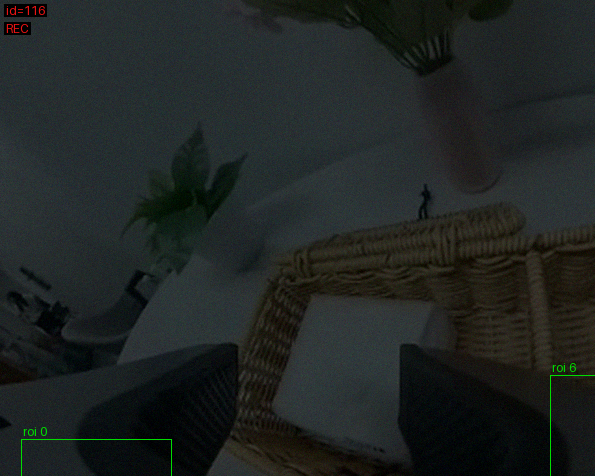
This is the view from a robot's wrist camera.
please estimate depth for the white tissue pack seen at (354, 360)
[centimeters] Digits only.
16.7
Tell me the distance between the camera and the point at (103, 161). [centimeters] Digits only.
75.3
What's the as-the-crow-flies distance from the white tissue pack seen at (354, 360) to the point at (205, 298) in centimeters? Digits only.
34.8
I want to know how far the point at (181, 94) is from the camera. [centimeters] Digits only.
43.7
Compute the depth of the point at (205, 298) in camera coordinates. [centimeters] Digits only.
45.8
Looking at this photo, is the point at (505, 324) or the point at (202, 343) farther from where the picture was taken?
point at (202, 343)
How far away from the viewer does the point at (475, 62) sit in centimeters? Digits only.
24.4
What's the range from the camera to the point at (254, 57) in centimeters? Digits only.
33.7
